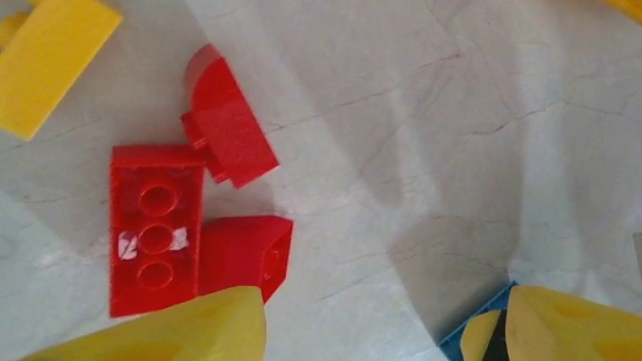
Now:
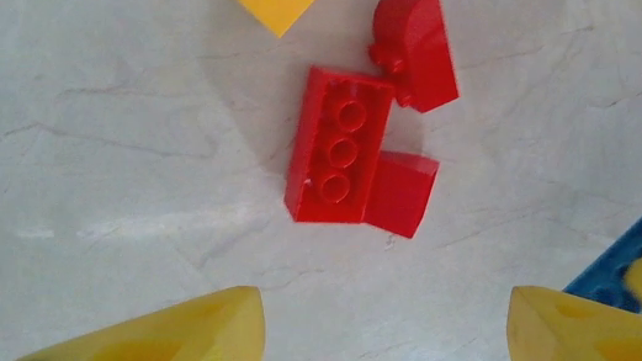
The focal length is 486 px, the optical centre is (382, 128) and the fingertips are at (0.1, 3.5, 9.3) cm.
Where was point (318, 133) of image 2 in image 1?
[119, 224]
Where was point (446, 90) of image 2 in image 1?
[261, 160]
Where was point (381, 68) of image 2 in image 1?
[191, 142]
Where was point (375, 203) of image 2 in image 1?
[213, 280]
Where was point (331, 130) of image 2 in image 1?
[135, 218]
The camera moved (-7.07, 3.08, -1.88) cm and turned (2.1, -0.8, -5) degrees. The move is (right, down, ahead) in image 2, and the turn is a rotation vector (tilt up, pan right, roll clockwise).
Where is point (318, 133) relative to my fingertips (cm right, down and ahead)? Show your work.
In image 1: (119, 224)
Lens distortion: small
Corrected for the turn = (119, 224) rotated by (-2.1, 0.8, 5) degrees = (118, 219)
Shift in x = 118 - 318 = -200 px
Pixels from centre = 118 - 382 = -264 px
Depth = (focal length * move right - pixels from centre * move ahead) / shift = (486 * (-7.07) - (-264) * (-1.88)) / (-200) = (-3436.02 - 496.32) / (-200) = -3932.34 / (-200) = 19.7 cm
Right of the camera = (x - centre x) * depth / focal length = (318 - 382) * 19.7 / 486 = -2.6 cm
Down from the camera = (y - centre y) * depth / focal length = (133 - 128) * 19.7 / 486 = 0.2 cm
From the fingertips = (right, down, depth) - fingertips = (-2.6, 0.2, 19.7) - (0.1, 3.5, 9.3) = (-2.7, -3.3, 10.4) cm
Is that point where the fingertips would close? no
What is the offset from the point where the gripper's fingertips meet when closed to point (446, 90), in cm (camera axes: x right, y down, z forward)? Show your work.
In image 1: (261, 160)
Lens distortion: small
Corrected for the turn = (261, 160) rotated by (-2.1, 0.8, 5) degrees = (265, 167)
Shift in x = 265 - 446 = -181 px
Pixels from centre = 265 - 382 = -117 px
Depth = (focal length * move right - pixels from centre * move ahead) / shift = (486 * (-7.07) - (-117) * (-1.88)) / (-181) = (-3436.02 - 219.96) / (-181) = -3655.98 / (-181) = 20.2 cm
Right of the camera = (x - centre x) * depth / focal length = (446 - 382) * 20.2 / 486 = 2.7 cm
Down from the camera = (y - centre y) * depth / focal length = (90 - 128) * 20.2 / 486 = -1.6 cm
From the fingertips = (right, down, depth) - fingertips = (2.7, -1.6, 20.2) - (0.1, 3.5, 9.3) = (2.6, -5.1, 10.9) cm
Is that point where the fingertips would close? no
